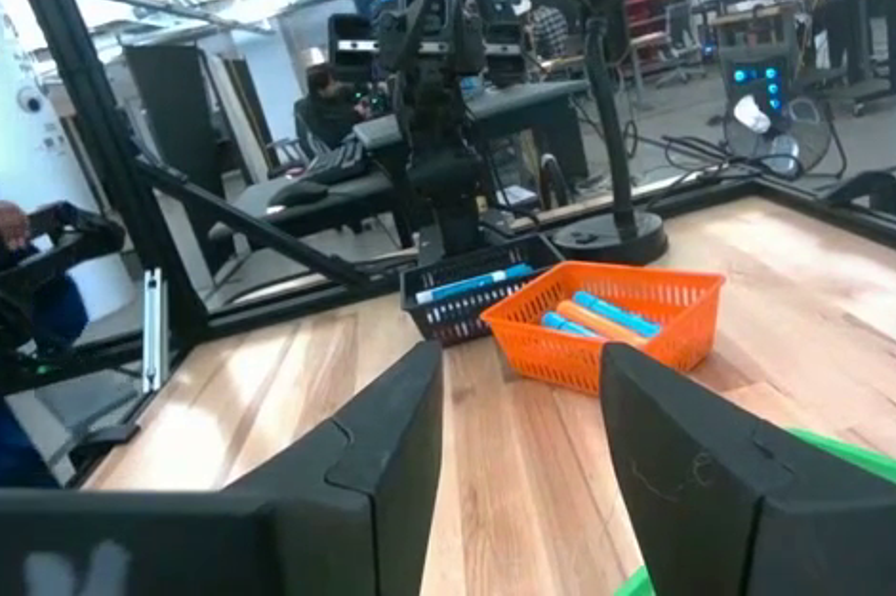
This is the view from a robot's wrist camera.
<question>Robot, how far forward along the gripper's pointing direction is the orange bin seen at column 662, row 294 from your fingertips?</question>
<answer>34.1 centimeters</answer>
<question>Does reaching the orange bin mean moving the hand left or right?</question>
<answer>right</answer>
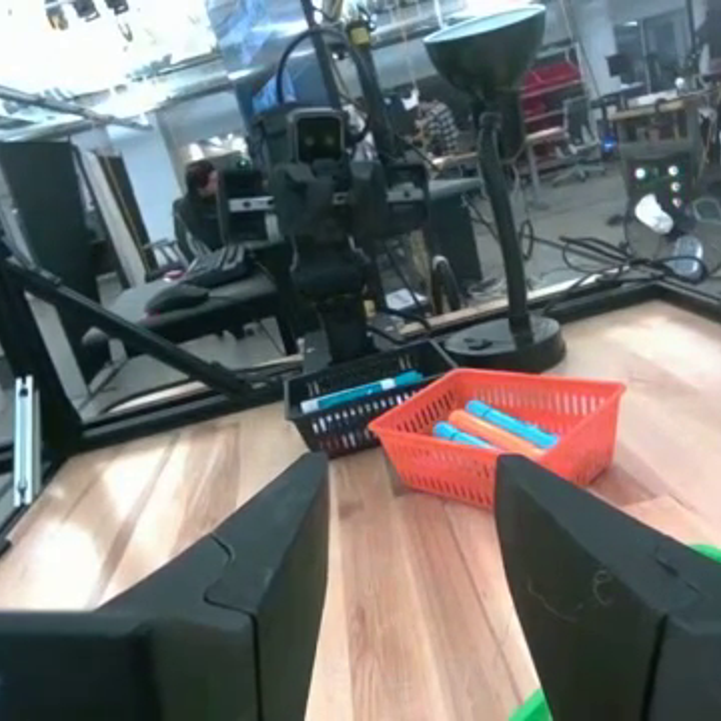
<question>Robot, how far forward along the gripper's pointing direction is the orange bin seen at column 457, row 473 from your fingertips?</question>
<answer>29.0 centimeters</answer>
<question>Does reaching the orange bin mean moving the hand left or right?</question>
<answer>right</answer>
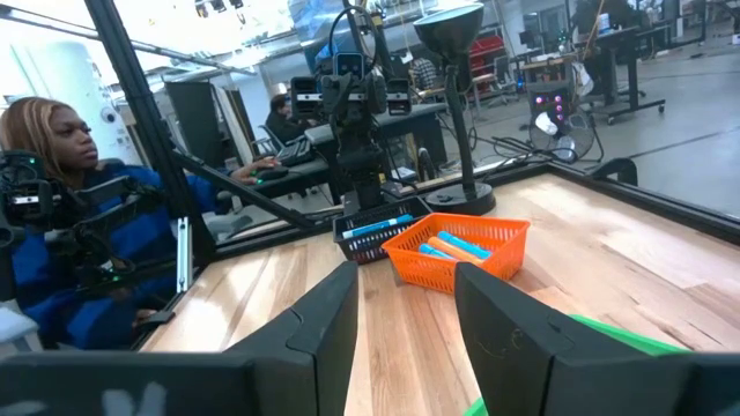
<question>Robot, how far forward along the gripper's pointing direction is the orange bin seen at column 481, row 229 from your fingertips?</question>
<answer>35.2 centimeters</answer>
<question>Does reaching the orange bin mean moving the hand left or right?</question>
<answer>right</answer>
